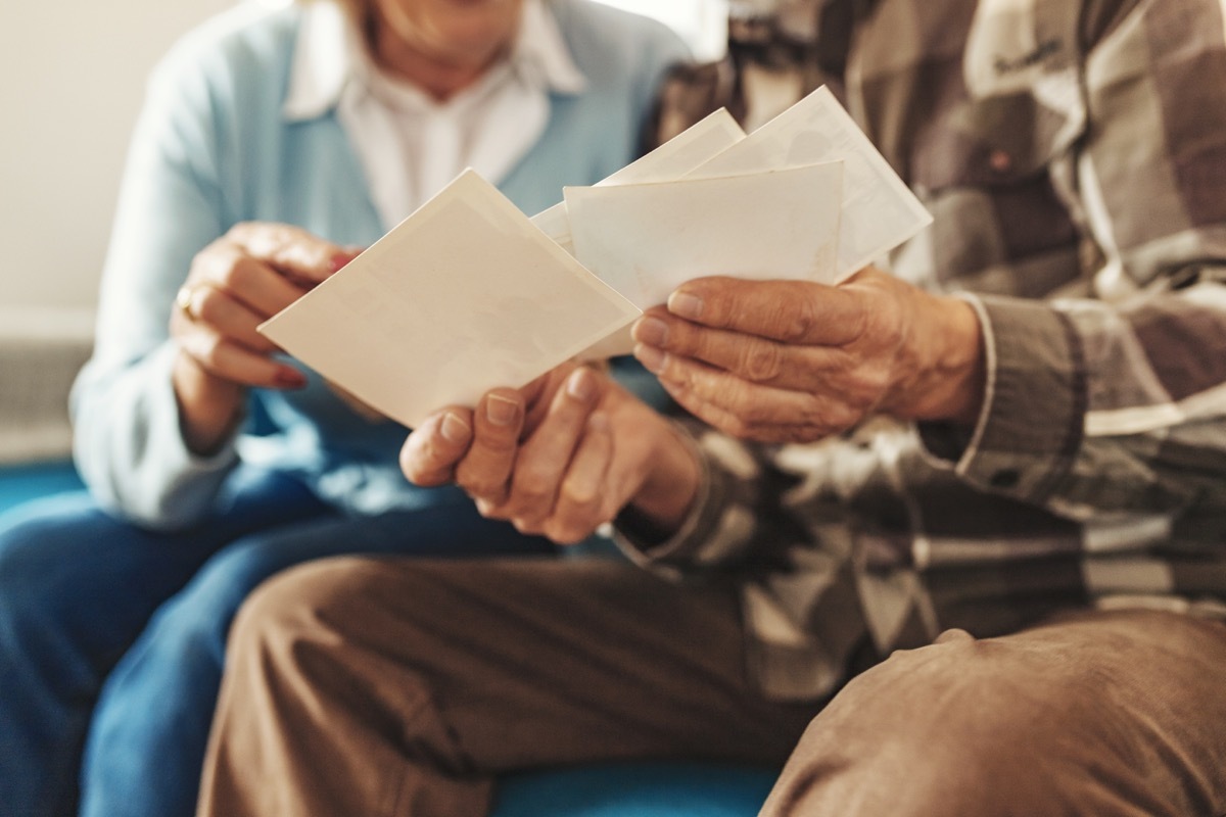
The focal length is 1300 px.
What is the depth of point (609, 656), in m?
0.739
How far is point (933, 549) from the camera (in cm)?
74.9
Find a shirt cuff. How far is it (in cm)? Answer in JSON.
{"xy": [1022, 402], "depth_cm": 63.8}
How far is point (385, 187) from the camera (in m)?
0.916
